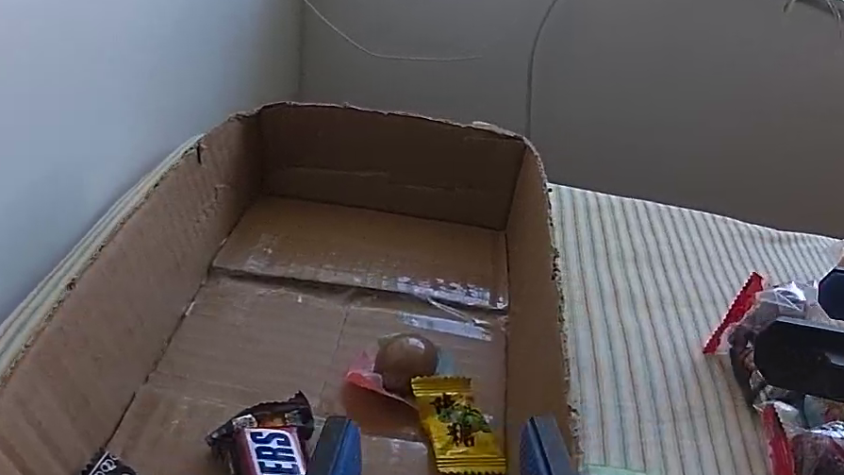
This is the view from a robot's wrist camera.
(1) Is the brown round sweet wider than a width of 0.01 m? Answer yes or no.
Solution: yes
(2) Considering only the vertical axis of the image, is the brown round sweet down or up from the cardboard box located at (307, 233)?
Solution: down
